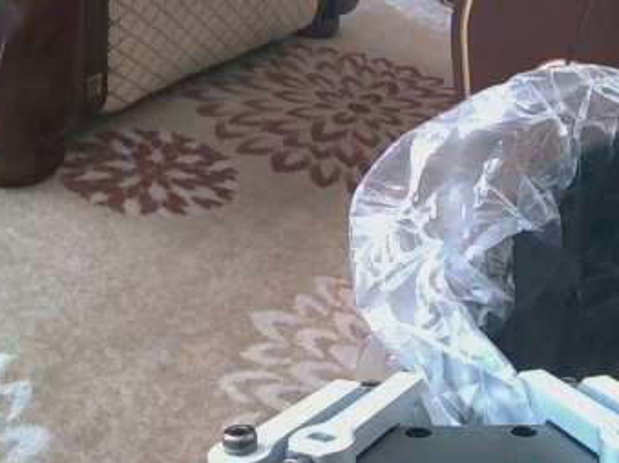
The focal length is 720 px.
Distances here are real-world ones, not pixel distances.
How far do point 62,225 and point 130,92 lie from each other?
0.239 meters

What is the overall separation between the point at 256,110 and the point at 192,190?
27.6 centimetres

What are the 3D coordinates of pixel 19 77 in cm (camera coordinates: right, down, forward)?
(-29.2, -15.8, 77.6)

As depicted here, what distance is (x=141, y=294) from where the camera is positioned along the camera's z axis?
0.754 m

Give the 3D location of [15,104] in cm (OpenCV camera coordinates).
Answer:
(-30.0, -13.2, 78.8)

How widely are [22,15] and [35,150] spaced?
16.4cm

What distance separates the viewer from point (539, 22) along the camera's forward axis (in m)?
0.636

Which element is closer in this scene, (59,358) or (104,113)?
(59,358)

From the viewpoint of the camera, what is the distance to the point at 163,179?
36.97 inches

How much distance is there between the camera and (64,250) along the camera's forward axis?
2.592 ft

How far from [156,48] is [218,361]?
0.489 metres

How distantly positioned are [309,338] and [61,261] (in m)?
0.264

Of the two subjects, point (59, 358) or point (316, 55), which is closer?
point (59, 358)

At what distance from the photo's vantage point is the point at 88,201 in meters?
0.874

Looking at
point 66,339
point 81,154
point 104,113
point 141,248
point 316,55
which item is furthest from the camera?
point 316,55

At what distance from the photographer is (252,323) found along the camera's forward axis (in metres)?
0.743

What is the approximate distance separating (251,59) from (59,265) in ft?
2.205

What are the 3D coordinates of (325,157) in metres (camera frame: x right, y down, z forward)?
(0.026, -0.109, 1.066)

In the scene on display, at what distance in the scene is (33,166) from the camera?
868 mm

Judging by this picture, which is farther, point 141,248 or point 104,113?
point 104,113

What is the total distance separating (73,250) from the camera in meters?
0.793

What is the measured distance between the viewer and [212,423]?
0.628 meters

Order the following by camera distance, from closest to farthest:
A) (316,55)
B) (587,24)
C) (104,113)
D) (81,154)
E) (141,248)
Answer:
(587,24), (141,248), (81,154), (104,113), (316,55)
